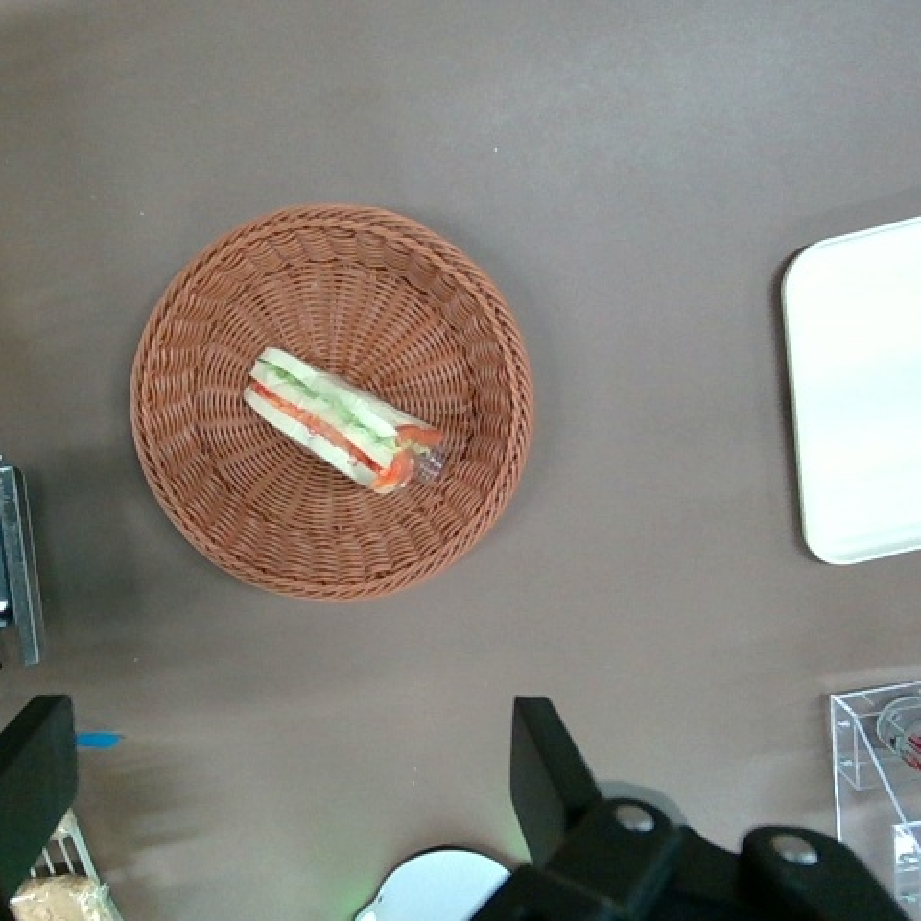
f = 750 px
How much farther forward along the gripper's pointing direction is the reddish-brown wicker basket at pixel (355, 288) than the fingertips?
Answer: About 418 millimeters.
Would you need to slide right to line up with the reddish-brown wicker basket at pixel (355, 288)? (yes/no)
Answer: Yes.
